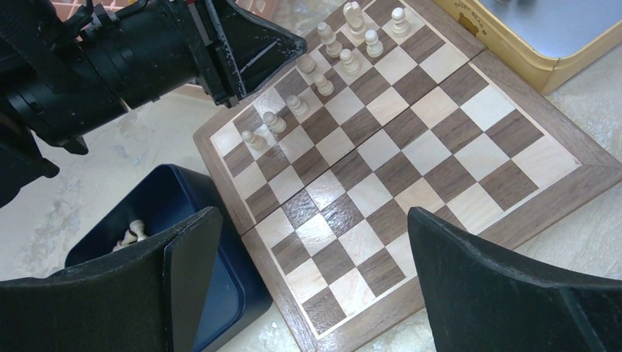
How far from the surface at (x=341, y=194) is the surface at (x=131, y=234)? 27.3 centimeters
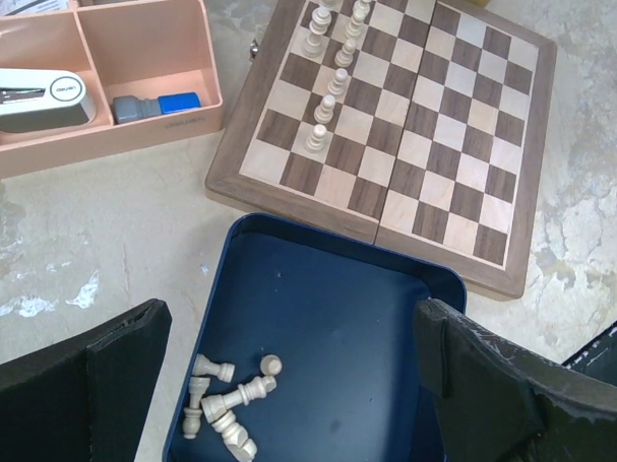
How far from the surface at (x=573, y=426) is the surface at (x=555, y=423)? 0.5 centimeters
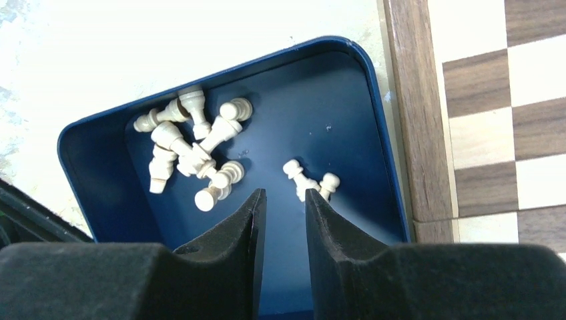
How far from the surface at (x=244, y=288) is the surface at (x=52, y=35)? 25.0 centimeters
